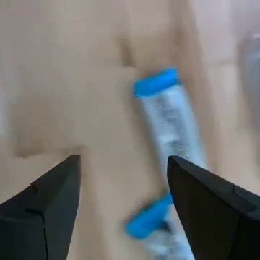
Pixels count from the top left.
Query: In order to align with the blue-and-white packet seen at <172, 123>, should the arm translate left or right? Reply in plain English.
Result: In this image, the blue-and-white packet seen at <172, 123> sits on the gripper's right.
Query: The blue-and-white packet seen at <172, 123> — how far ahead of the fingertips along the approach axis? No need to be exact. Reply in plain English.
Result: The axial distance from the jaws to the blue-and-white packet seen at <172, 123> is 6 cm.
